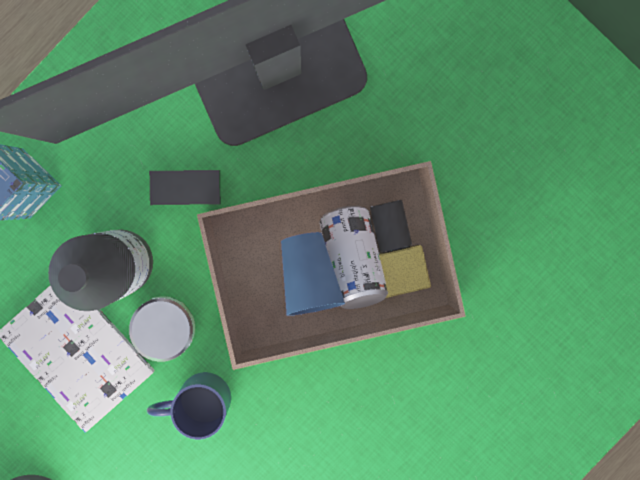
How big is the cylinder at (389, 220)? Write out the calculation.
Real size ≈ 6.1 cm
Opposite edges: (386, 203), (396, 248)
Apparent size = √((396 − 386)² + (248 − 203)²) = 46 px
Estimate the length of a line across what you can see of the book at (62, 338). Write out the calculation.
Real size ≈ 17.7 cm
Opposite edges: (31, 303), (119, 401)
Apparent size = √((119 − 31)² + (401 − 303)²) = 132 px
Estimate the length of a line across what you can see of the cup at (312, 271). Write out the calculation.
Real size ≈ 6.1 cm
Opposite edges: (284, 277), (332, 268)
Apparent size = √((332 − 284)² + (277 − 268)²) = 49 px
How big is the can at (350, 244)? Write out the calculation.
Real size ≈ 13.2 cm
Opposite edges: (341, 207), (366, 306)
Apparent size = √((366 − 341)² + (306 − 207)²) = 102 px
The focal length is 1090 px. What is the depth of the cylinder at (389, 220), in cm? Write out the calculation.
Distance = focal length × real size / apparent size = 1090 × 6.1 / 46 = 144.5 cm
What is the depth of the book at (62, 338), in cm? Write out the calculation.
Distance = focal length × real size / apparent size = 1090 × 17.7 / 132 = 146.2 cm
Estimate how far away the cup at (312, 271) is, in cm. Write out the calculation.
Distance = focal length × real size / apparent size = 1090 × 6.1 / 49 = 135.7 cm
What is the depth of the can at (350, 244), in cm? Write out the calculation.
Distance = focal length × real size / apparent size = 1090 × 13.2 / 102 = 141.1 cm
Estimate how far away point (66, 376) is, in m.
1.47
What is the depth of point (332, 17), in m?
1.28
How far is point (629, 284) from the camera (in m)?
1.50
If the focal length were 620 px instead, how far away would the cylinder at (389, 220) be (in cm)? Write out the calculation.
Distance = focal length × real size / apparent size = 620 × 6.1 / 46 = 82.2 cm
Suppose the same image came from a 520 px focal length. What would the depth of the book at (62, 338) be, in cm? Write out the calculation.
Distance = focal length × real size / apparent size = 520 × 17.7 / 132 = 69.7 cm
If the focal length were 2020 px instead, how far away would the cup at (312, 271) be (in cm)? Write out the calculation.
Distance = focal length × real size / apparent size = 2020 × 6.1 / 49 = 251.5 cm
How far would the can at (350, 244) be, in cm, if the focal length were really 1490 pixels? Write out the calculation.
Distance = focal length × real size / apparent size = 1490 × 13.2 / 102 = 192.8 cm
